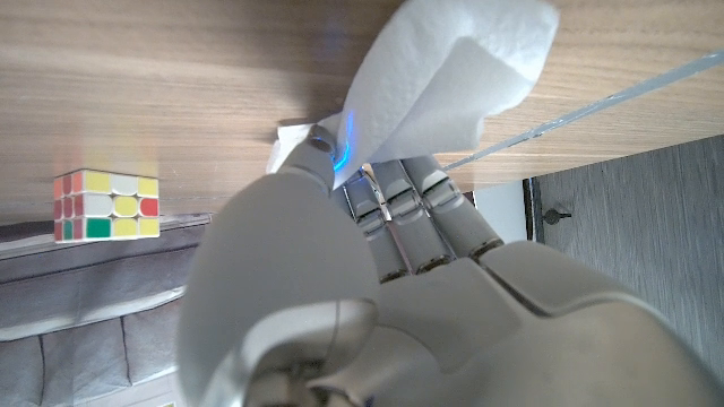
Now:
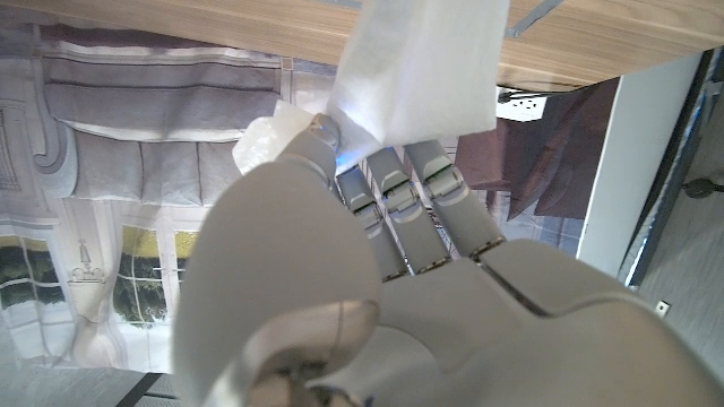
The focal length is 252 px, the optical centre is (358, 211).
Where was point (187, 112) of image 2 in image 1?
[108, 288]
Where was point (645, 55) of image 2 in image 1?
[473, 186]
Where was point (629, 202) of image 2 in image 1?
[517, 237]
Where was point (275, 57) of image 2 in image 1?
[204, 214]
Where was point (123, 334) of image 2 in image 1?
out of view
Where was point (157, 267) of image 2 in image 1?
out of view
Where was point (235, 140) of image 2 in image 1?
[168, 301]
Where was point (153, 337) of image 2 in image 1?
out of view
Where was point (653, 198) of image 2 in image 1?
[530, 230]
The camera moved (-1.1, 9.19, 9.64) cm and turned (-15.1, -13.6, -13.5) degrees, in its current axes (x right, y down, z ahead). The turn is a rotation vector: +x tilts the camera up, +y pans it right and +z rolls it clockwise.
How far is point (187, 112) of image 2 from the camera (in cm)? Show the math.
Same point in image 1: (108, 288)
Lens distortion: small, but non-square pixels can throw off triangulation
Depth by eye ≈ 61.5 cm
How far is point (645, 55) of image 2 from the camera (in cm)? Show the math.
Same point in image 1: (473, 186)
Lens distortion: small, but non-square pixels can throw off triangulation
Depth by eye ≈ 34.6 cm
